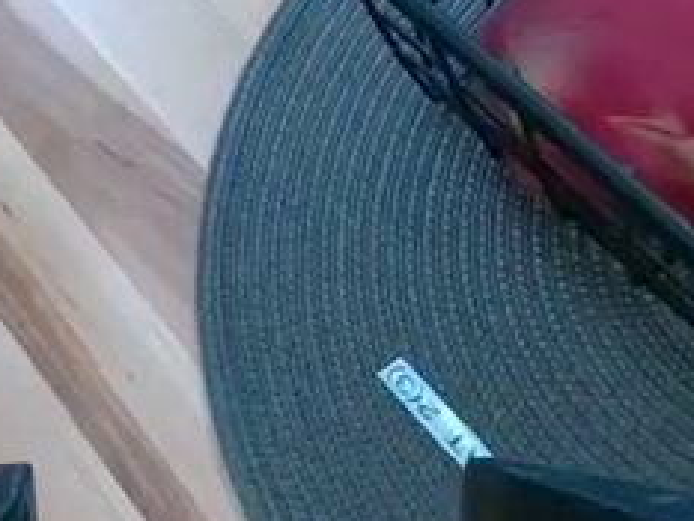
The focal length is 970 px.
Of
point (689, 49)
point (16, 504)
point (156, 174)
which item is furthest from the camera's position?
point (156, 174)

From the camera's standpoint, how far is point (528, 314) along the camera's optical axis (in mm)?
303

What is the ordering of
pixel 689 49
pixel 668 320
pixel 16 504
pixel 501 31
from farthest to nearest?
pixel 668 320 > pixel 501 31 > pixel 689 49 > pixel 16 504

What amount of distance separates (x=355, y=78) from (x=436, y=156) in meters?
0.040

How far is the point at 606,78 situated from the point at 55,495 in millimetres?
202

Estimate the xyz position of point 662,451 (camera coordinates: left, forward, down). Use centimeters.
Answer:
(-8.6, 28.6, 5.4)

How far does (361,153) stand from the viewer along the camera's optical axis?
32.6 cm

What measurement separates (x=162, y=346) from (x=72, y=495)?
0.057 meters

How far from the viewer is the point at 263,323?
0.311 metres

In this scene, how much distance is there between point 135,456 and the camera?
0.303 meters

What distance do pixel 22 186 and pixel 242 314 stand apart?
0.325ft

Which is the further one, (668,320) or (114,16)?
(114,16)

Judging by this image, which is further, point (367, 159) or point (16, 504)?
point (367, 159)

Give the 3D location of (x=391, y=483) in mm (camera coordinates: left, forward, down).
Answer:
(-12, 291, 66)

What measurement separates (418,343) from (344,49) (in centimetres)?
10.6

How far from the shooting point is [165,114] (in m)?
0.343

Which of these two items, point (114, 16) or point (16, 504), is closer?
point (16, 504)

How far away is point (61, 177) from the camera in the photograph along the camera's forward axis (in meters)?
0.340

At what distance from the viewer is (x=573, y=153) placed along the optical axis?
18.4cm

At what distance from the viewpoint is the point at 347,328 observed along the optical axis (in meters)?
0.308

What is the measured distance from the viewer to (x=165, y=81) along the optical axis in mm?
348

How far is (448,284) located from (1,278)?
0.154 m

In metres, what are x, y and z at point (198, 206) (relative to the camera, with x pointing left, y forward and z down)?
(0.052, 0.330, -0.018)
